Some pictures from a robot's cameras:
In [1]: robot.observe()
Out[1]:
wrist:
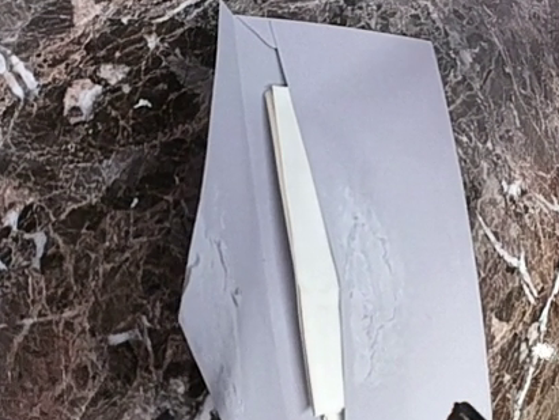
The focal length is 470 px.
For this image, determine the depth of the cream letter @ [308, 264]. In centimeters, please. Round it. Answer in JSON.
{"estimate_cm": 18}
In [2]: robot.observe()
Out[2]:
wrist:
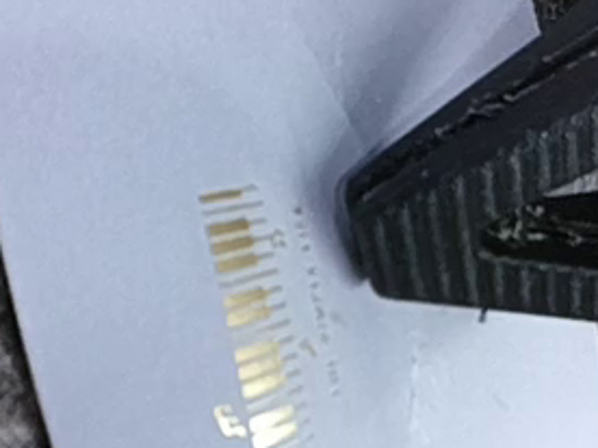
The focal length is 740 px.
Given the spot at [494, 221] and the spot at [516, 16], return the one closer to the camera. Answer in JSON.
{"estimate": "spot at [494, 221]"}
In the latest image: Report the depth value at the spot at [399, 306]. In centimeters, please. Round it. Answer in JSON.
{"estimate_cm": 11}
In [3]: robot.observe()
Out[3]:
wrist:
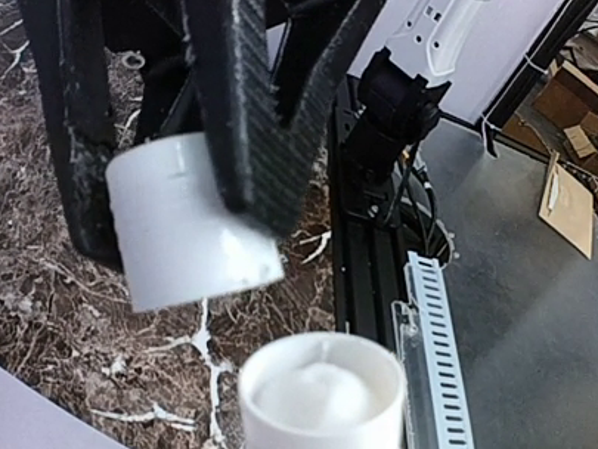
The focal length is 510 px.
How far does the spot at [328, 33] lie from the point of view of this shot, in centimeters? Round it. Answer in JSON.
{"estimate_cm": 9}
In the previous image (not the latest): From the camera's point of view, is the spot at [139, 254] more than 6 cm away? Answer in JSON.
{"estimate": true}
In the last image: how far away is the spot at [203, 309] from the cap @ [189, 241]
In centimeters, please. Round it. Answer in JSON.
{"estimate_cm": 33}
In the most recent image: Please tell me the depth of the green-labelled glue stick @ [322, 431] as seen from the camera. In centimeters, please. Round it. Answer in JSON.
{"estimate_cm": 5}
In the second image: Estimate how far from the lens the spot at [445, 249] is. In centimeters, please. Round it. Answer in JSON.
{"estimate_cm": 9}
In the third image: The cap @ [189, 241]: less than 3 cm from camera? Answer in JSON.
{"estimate": false}
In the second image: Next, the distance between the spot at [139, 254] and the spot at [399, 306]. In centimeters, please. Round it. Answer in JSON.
{"estimate_cm": 4}
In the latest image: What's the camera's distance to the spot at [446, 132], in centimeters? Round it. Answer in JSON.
{"estimate_cm": 75}
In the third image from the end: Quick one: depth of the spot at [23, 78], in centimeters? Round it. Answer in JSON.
{"estimate_cm": 14}
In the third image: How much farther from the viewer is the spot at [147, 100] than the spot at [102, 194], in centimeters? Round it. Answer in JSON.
{"estimate_cm": 4}
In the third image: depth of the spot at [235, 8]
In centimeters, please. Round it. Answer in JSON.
{"estimate_cm": 6}
